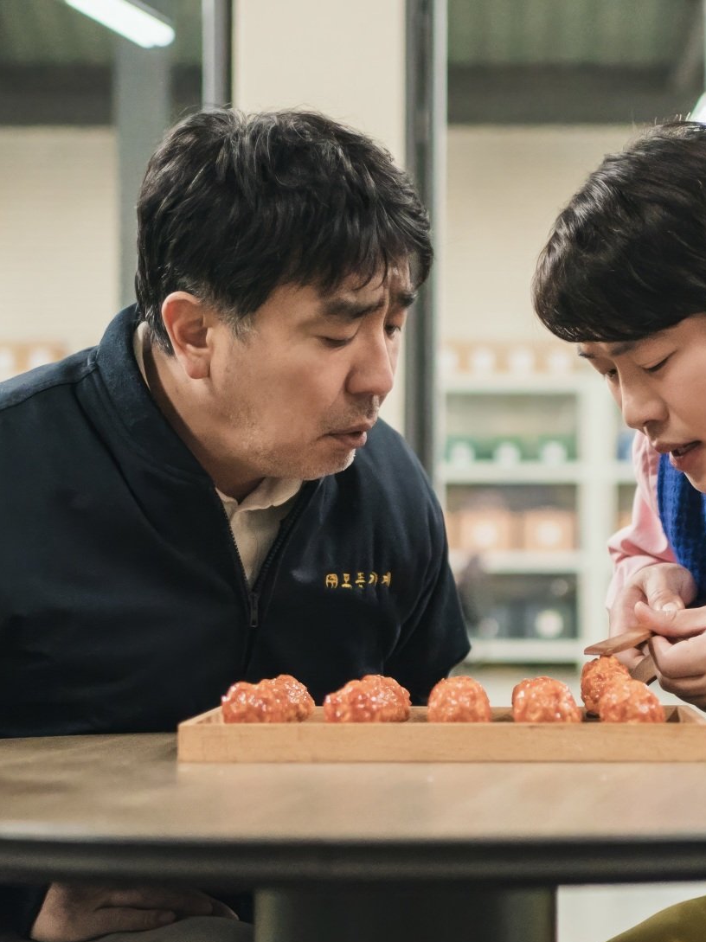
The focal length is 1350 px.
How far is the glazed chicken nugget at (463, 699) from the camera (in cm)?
125.8
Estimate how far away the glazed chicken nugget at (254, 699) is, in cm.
123.4
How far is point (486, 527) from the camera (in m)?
7.227
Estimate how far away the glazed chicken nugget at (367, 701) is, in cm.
125.7
